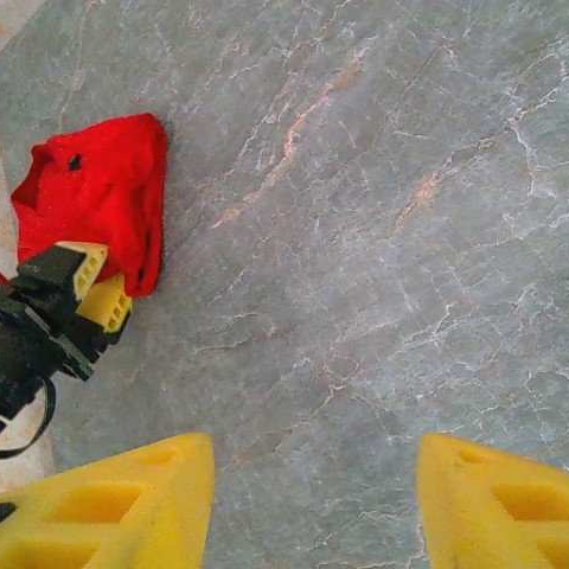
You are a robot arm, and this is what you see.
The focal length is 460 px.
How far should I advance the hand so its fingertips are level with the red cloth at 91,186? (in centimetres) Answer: 32.1 centimetres
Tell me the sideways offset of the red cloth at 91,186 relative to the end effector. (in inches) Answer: left 7.5 inches
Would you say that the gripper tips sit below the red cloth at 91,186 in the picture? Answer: yes
